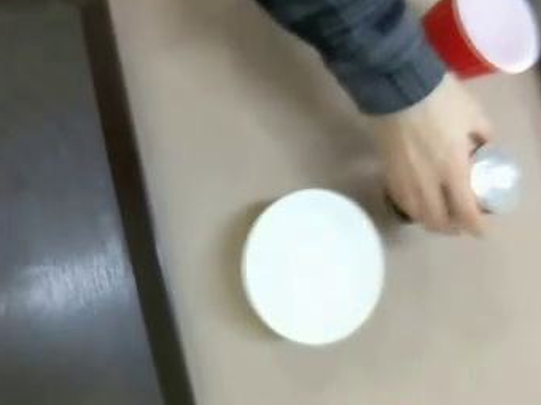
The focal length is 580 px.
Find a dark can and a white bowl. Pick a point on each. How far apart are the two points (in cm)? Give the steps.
Dark can: pixel (489, 178), depth ≈ 39.2 cm
White bowl: pixel (315, 266), depth ≈ 41.6 cm
Offset across the image ≈ 14.6 cm
Depth offset = 41.6 - 39.2 = 2.4 cm
Straight-line distance = √(offset across the image² + depth offset²) = √(14.6² + 2.4²) = 14.8 cm
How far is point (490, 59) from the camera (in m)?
0.422
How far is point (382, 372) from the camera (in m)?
0.477
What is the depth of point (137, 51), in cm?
44.0
